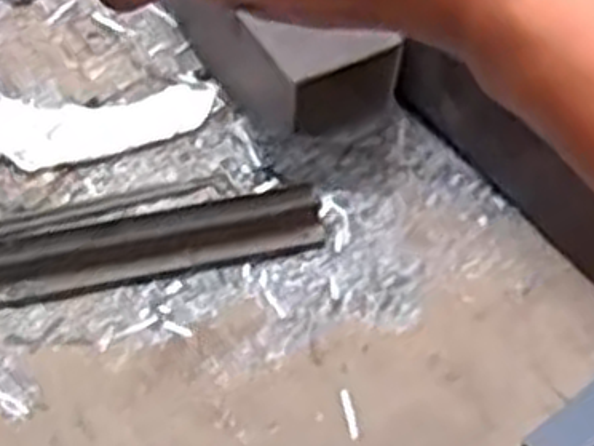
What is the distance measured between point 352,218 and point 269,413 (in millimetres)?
150

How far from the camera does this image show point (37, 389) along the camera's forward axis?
65.1 cm

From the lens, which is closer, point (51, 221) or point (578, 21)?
point (578, 21)

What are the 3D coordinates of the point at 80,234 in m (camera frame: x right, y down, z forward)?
(-0.133, 0.007, 0.703)

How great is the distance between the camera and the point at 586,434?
1.937 feet

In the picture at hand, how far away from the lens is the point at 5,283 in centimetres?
68.6

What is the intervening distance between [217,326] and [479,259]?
166mm

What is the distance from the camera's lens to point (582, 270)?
70.1cm

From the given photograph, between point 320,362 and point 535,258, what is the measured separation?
15.1 centimetres

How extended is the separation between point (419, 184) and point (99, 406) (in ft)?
0.831

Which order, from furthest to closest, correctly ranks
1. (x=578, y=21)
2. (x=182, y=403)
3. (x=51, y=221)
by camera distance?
(x=51, y=221), (x=182, y=403), (x=578, y=21)

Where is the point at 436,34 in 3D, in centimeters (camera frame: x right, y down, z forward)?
(4.3, -5.8, 36.2)

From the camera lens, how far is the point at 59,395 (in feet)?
2.131

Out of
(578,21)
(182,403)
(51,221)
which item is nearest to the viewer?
(578,21)

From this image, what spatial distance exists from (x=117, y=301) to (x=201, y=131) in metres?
0.145

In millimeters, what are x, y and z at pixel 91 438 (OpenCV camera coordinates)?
(-115, 121, 633)

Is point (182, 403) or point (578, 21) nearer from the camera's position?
point (578, 21)

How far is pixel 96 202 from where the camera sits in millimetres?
737

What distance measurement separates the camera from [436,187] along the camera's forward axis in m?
0.749

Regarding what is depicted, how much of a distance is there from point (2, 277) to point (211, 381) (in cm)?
14.4

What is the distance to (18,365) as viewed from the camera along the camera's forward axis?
26.05 inches

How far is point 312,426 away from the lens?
0.637 meters
